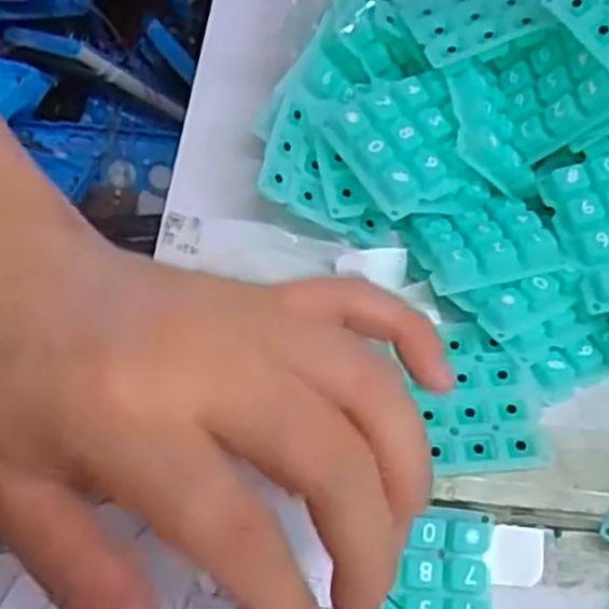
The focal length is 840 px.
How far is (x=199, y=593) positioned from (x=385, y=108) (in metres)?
0.185

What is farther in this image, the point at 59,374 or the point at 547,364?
the point at 547,364

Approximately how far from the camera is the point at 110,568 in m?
0.182

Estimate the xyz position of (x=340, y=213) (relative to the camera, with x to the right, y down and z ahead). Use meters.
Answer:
(0.014, -0.035, 0.324)

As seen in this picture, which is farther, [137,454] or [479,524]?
[479,524]

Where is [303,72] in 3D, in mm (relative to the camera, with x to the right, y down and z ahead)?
(0, -94, 344)

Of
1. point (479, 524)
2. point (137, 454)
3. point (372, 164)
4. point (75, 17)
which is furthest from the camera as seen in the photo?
point (75, 17)

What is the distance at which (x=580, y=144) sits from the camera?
1.032ft

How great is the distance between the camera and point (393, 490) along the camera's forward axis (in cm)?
20.2

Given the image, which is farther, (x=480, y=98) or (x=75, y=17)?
(x=75, y=17)

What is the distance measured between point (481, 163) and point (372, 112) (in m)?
0.046

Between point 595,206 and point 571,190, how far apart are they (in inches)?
0.42

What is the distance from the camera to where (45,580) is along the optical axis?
0.627 feet

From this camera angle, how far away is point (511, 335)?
29.3 centimetres

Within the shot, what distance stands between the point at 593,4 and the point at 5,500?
9.97 inches

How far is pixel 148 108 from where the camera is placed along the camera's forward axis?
31.55 inches

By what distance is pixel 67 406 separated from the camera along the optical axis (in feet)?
0.604

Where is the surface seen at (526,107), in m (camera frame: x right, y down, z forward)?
(0.086, -0.076, 0.322)

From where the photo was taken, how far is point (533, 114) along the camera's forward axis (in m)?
0.318

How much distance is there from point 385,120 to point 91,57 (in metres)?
0.514

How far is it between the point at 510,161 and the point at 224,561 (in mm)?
199

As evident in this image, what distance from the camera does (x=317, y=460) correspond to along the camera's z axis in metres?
0.188

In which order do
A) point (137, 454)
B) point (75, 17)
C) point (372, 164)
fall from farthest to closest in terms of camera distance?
1. point (75, 17)
2. point (372, 164)
3. point (137, 454)
